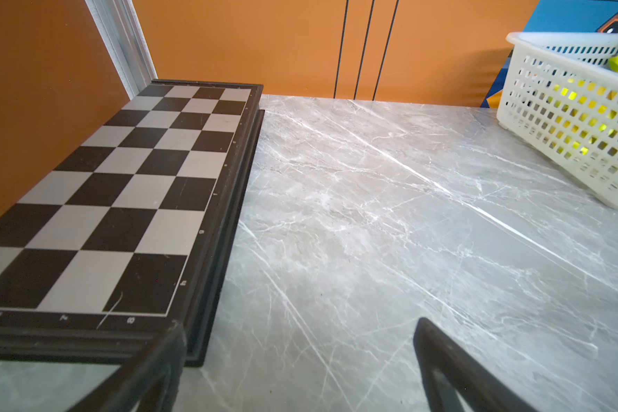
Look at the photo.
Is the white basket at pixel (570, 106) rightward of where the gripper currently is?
yes
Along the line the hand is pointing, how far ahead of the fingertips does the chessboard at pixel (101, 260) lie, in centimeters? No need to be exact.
5 centimeters
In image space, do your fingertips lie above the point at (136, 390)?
yes
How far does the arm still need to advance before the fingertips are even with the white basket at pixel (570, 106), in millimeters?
218 millimeters
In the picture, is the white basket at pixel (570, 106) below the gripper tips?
no
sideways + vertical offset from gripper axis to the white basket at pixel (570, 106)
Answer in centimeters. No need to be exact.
right: 30 centimeters / up: 6 centimeters
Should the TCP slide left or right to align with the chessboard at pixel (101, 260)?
left
